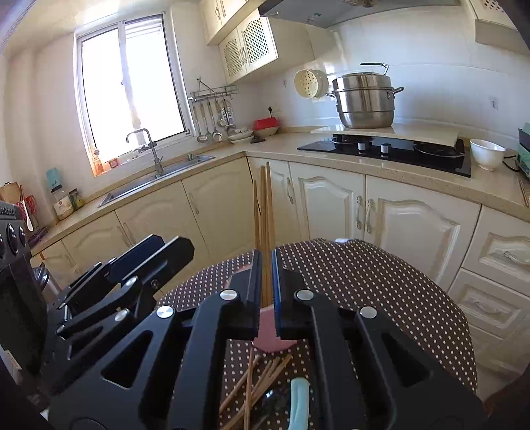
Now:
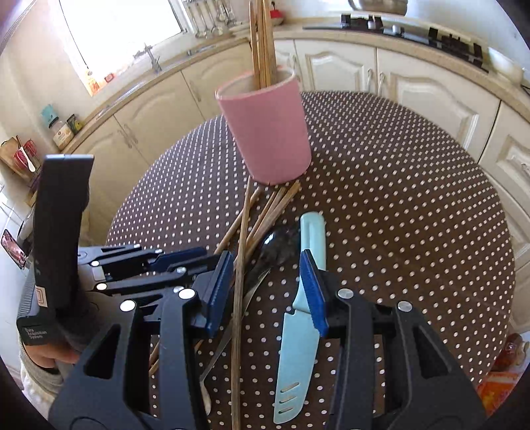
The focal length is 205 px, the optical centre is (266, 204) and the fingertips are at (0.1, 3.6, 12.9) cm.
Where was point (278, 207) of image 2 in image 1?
[275, 372]
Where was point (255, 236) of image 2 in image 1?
[257, 393]
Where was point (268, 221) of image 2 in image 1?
[267, 383]
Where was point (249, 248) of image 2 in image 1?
[253, 401]
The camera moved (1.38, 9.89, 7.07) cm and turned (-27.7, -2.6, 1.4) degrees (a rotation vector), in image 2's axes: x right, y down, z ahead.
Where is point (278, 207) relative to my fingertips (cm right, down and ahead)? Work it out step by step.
In image 1: (275, 372)
Lens distortion: too large to triangulate
Estimated depth ~ 20.1 cm
Right of the camera = (x - centre x) * depth / focal length = (278 - 266) * 20.1 / 205 = 1.2 cm
Down from the camera = (y - centre y) * depth / focal length = (207 - 204) * 20.1 / 205 = 0.3 cm
From the fingertips = (right, down, depth) - fingertips = (1.2, 0.3, 20.1) - (0.1, 3.6, 12.9) = (1.1, -3.3, 7.2) cm
Is that point where the fingertips would close? no
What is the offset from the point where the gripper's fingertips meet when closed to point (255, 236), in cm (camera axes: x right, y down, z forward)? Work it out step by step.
In image 1: (257, 393)
Lens distortion: too large to triangulate
Estimated depth ~ 19.0 cm
Right of the camera = (x - centre x) * depth / focal length = (255 - 266) * 19.0 / 205 = -1.0 cm
Down from the camera = (y - centre y) * depth / focal length = (236 - 204) * 19.0 / 205 = 3.0 cm
From the fingertips = (right, down, depth) - fingertips = (-1.0, 3.0, 19.0) - (0.1, 3.6, 12.9) = (-1.1, -0.6, 6.1) cm
Is that point where the fingertips would close? no
